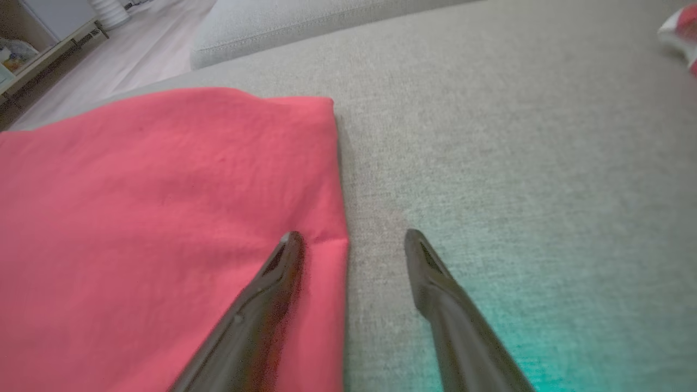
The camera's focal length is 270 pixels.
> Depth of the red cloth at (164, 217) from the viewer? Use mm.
approx. 94 mm
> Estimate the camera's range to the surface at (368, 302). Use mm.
approx. 91 mm
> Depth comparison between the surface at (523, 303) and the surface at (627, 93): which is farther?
the surface at (627, 93)
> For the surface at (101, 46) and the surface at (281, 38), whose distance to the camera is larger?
the surface at (101, 46)
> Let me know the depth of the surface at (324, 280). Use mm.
approx. 91 mm
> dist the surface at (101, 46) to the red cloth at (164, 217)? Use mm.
approx. 3021 mm
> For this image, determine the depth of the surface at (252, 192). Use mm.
approx. 101 mm
